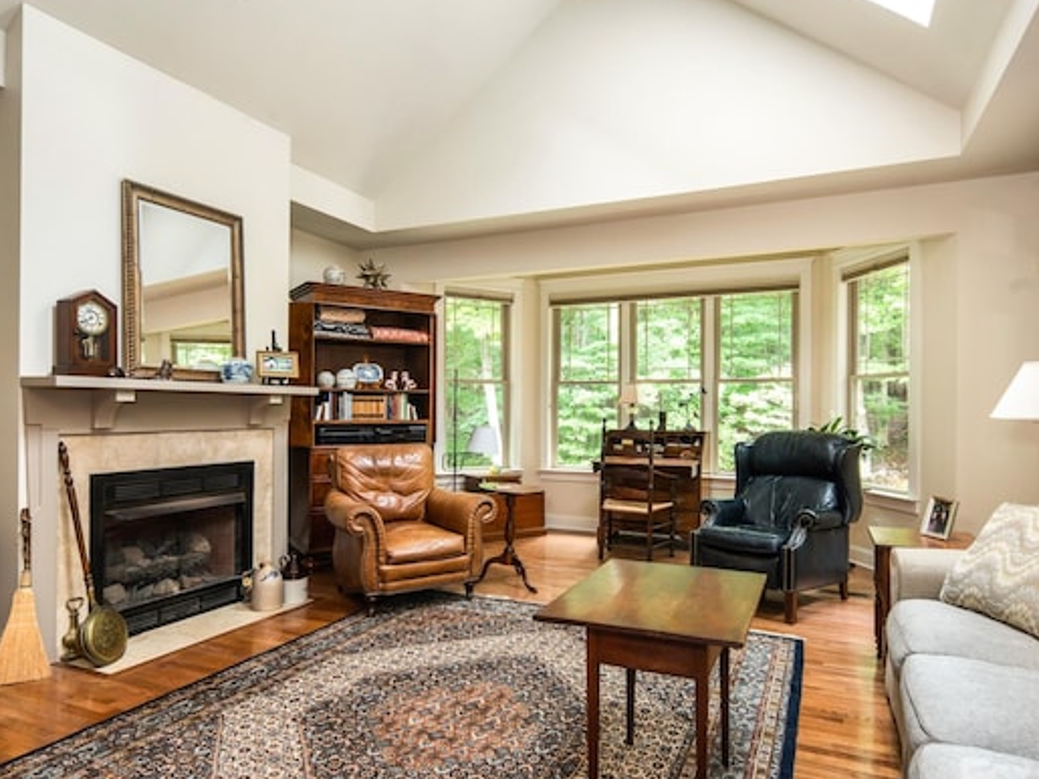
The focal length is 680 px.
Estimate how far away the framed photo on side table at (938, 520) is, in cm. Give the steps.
Edges: (944, 497), (933, 538)
Physical size across the line of sight: about 24.1 cm
Size in the image = sqrt((944 - 933)^2 + (538 - 497)^2) = 42 px
Depth = focal length * physical size / size in the image = 680 * 24.1 / 42 = 390.2 cm
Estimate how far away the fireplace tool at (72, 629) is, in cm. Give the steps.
Edges: (72, 597), (71, 661)
Physical size across the line of sight: about 29.1 cm
Size in the image = sqrt((72 - 71)^2 + (661 - 597)^2) = 64 px
Depth = focal length * physical size / size in the image = 680 * 29.1 / 64 = 309.2 cm
